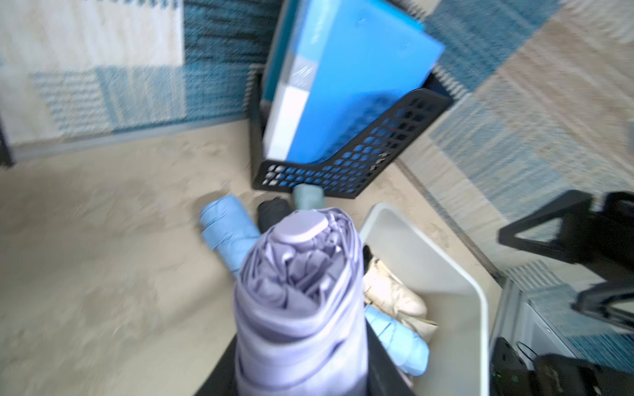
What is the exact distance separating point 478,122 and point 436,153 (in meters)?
0.125

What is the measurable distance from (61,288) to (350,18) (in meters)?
0.478

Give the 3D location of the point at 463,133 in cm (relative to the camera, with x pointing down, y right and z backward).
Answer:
(-15.1, 43.0, -60.5)

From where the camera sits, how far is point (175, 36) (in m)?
0.359

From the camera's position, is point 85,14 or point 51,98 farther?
point 51,98

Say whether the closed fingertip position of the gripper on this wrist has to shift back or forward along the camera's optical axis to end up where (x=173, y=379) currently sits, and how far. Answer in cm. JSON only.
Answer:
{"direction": "forward", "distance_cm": 16.5}

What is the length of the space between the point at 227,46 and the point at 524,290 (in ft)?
3.065

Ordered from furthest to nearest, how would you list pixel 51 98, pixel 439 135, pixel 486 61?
pixel 439 135
pixel 486 61
pixel 51 98

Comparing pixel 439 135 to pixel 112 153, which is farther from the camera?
pixel 439 135

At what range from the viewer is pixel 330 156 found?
43.3cm

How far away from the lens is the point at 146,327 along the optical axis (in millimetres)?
274

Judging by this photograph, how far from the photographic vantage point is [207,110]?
19.73 inches

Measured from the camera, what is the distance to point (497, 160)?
0.569 metres

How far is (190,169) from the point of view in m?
0.411

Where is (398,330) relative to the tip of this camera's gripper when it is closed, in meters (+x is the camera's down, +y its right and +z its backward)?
(0.127, 0.125, -0.209)

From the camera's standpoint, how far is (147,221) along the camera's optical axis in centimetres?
33.6

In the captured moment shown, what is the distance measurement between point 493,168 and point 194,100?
74.2 cm

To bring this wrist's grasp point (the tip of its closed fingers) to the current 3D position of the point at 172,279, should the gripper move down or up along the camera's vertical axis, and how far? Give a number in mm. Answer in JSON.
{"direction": "down", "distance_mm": 63}

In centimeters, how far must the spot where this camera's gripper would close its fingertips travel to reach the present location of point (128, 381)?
28.8

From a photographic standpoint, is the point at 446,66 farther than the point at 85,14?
Yes

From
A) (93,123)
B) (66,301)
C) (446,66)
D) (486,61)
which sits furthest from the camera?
(446,66)

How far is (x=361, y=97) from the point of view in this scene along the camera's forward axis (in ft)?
1.227

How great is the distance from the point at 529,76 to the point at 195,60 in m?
0.696

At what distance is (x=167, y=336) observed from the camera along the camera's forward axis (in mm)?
277

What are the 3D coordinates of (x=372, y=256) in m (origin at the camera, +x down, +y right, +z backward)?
(0.109, 0.119, -0.403)

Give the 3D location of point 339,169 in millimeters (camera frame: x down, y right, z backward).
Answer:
(-42, 64, -440)

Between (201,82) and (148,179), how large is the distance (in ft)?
0.680
